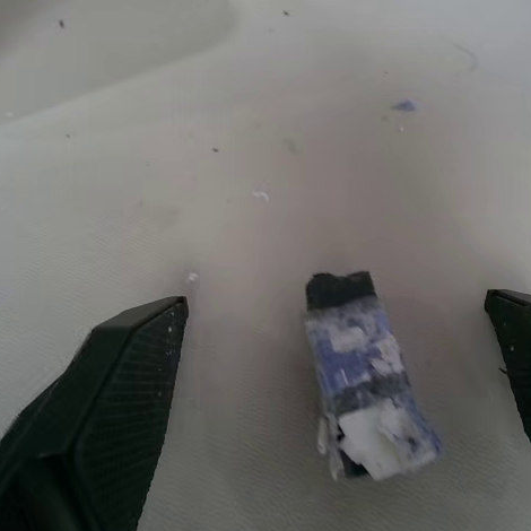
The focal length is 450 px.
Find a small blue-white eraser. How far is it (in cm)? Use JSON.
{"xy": [367, 376], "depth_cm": 8.4}
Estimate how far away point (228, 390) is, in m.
0.095
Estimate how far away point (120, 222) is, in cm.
11.5
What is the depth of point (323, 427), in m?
0.083
